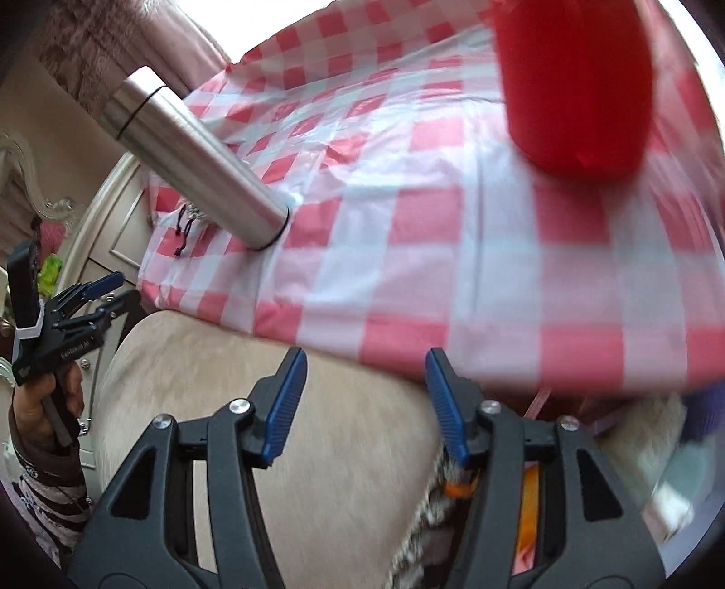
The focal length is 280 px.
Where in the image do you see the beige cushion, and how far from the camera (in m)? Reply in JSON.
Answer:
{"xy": [317, 453], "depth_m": 0.124}

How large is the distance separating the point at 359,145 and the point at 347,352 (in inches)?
8.82

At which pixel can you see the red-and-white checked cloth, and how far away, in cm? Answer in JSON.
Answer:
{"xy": [453, 254], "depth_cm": 17.8}

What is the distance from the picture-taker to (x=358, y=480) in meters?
0.116

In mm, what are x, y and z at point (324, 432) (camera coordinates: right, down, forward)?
(-23, 81, 134)

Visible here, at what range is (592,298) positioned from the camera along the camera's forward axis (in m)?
0.123

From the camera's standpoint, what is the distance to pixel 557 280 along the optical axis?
0.139 meters

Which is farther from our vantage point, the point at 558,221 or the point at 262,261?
the point at 262,261

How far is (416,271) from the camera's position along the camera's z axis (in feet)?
0.606

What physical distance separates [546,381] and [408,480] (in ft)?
0.305

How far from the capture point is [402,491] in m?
0.119

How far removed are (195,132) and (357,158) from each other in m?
0.165

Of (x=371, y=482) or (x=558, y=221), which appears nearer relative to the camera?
(x=371, y=482)

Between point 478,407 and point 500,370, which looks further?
point 500,370

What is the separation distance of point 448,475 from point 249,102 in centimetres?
68.0

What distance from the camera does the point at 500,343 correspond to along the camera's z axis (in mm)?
141

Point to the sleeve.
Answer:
[50,494]

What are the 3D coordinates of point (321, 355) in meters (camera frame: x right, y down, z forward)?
(-0.031, 0.051, 0.187)

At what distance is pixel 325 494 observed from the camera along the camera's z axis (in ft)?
0.354

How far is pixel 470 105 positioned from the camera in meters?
0.243
